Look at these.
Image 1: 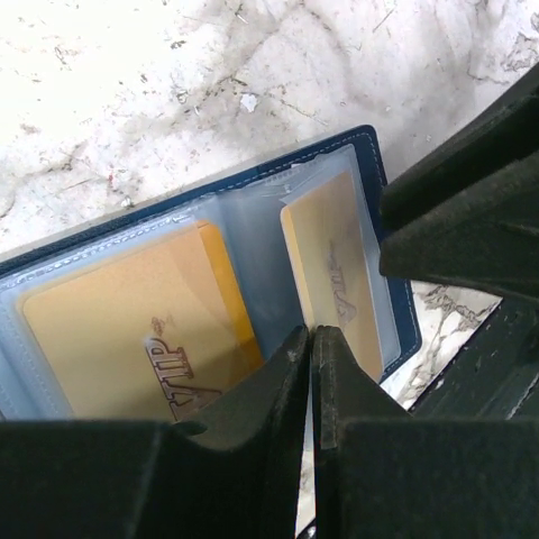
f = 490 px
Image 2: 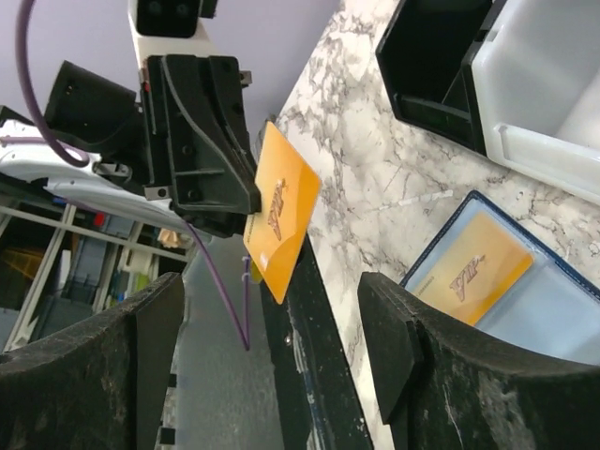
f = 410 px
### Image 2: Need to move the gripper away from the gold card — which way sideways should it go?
Left.

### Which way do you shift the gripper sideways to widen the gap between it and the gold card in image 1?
Right.

